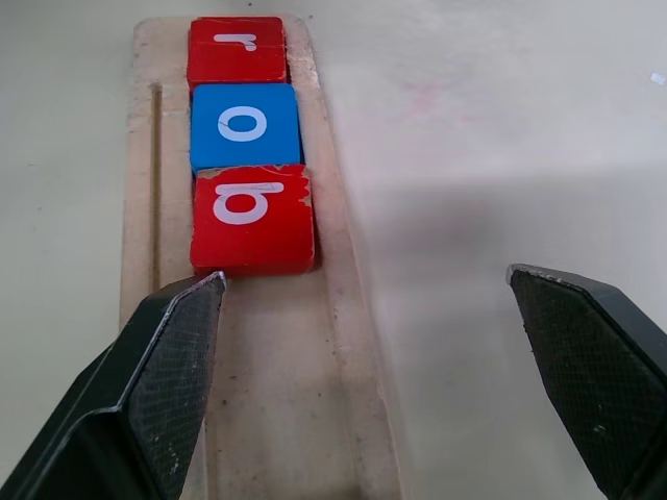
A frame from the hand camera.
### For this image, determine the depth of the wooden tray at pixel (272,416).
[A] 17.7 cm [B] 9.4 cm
[B]

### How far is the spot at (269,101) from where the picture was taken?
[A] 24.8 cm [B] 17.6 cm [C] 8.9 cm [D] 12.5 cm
[D]

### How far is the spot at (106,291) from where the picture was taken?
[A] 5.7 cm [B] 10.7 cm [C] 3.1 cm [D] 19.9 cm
[B]

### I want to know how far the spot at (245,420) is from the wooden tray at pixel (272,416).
0.6 cm

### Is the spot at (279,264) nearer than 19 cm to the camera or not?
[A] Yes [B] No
[A]

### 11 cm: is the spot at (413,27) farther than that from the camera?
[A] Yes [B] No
[A]

